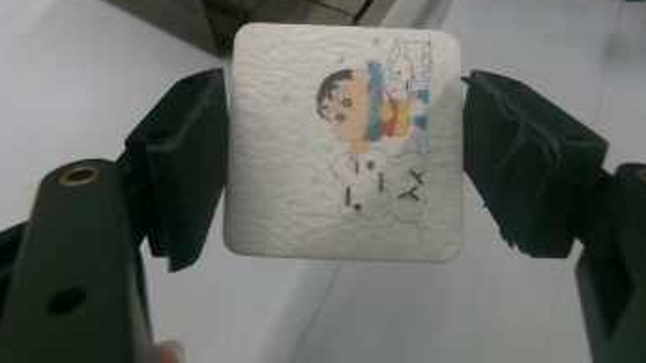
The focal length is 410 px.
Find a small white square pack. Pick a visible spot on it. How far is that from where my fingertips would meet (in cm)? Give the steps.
Where the fingertips would meet: pixel (336, 121), depth ≈ 10.8 cm
Small white square pack: pixel (347, 180), depth ≈ 9.1 cm
Forward = object depth - fingertip depth = 9.1 - 10.8 = -1.7 cm
Right of the fingertips ≈ 0.2 cm
Down from the fingertips ≈ 1.4 cm
Distance = √(forward² + right² + down²) = √((-1.7)² + 0.2² + 1.4²) = 2.2 cm
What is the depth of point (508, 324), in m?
0.176
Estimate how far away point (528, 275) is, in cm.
18.8
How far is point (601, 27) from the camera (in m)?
0.279
